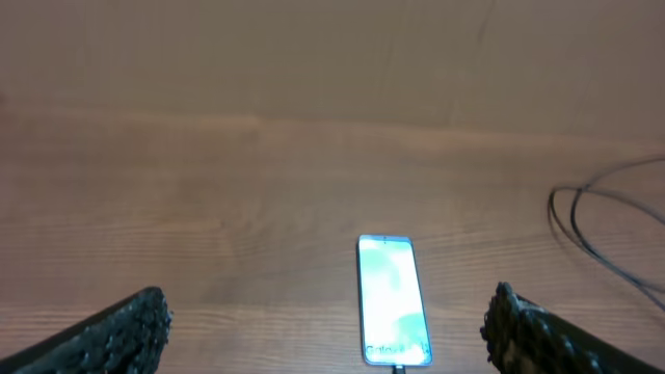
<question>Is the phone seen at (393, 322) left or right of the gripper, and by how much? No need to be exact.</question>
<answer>For the phone seen at (393, 322): 7 centimeters to the right.</answer>
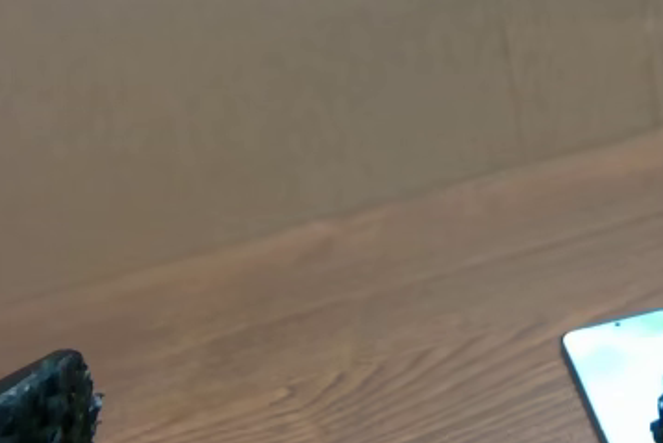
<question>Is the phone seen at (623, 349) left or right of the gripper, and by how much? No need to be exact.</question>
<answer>For the phone seen at (623, 349): 14 centimeters to the right.</answer>
